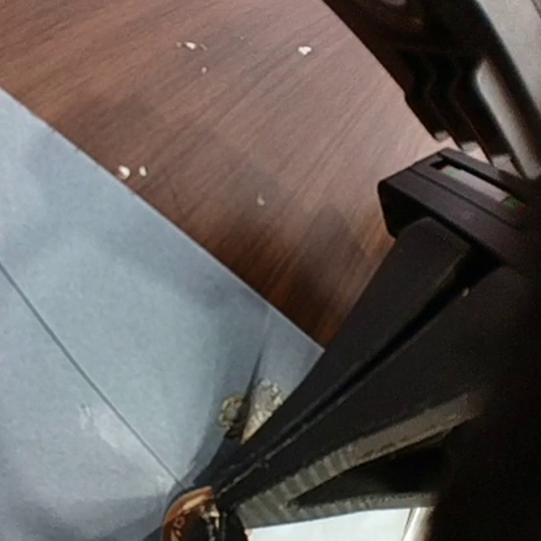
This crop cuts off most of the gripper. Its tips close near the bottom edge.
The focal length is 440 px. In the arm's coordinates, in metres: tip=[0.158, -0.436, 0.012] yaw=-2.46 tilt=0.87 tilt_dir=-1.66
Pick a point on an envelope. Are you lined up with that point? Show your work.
Envelope: pixel (16, 351)
Spot straight below the gripper: (198, 525)
Error right in the picture ≈ -0.044 m
Error up in the picture ≈ 0.041 m
Picture right, in the arm's axes = (cos(yaw), sin(yaw)) = (cos(-2.46), sin(-2.46)) = (-0.777, -0.630)
Picture up, in the arm's axes = (-sin(yaw), cos(yaw)) = (0.630, -0.777)
Move = error right * picture right + error up * picture up = -0.044 * (-0.777, -0.630) + 0.041 * (0.630, -0.777) = (0.060, -0.004) m
Goal = tip + move = (0.158, -0.436) + (0.060, -0.004) = (0.218, -0.440) m
Length of the move = sqrt(0.060^2 + (-0.004)^2) = 0.060 m
Lined up (within 0.02 m)? 0.060 >= 0.02, so no
